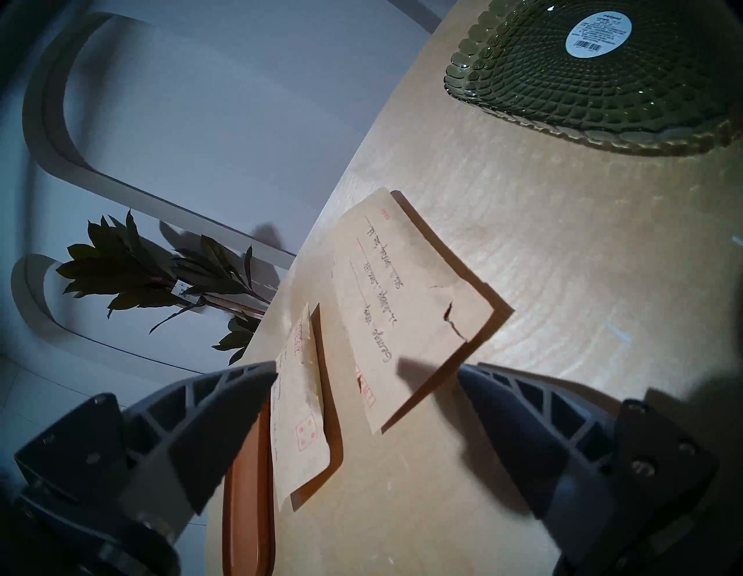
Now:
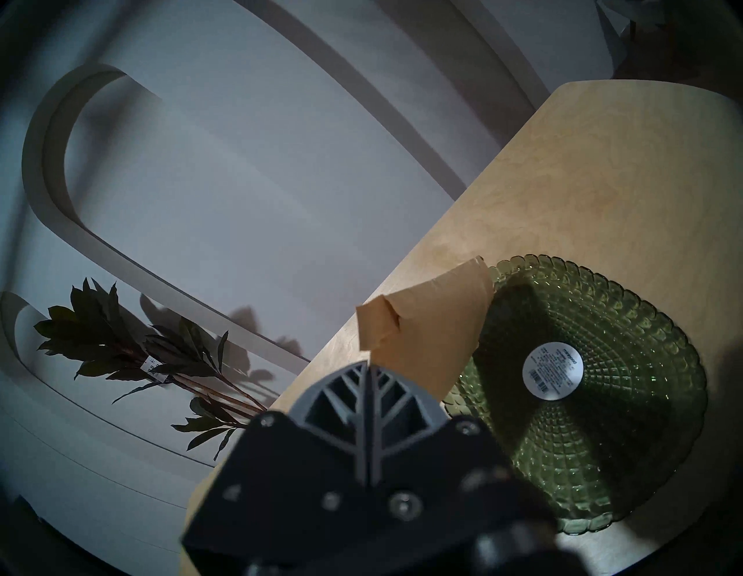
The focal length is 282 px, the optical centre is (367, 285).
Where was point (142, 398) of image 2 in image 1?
[179, 326]
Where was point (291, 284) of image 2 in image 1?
[308, 193]
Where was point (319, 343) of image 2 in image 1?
hidden
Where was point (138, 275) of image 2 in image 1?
[153, 204]
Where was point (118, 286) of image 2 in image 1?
[134, 214]
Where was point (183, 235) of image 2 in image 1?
[190, 155]
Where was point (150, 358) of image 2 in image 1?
[179, 282]
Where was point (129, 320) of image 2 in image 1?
[154, 250]
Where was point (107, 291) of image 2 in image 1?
[125, 223]
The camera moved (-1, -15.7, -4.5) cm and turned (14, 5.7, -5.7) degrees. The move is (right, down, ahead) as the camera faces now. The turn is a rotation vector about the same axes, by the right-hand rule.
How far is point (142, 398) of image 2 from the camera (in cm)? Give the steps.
Match in image 1: (179, 326)
Lens distortion: too large to triangulate
Estimated depth ~ 168.0 cm
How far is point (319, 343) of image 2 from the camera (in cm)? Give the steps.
Match in image 1: hidden, so can't triangulate
Estimated depth ~ 180.8 cm
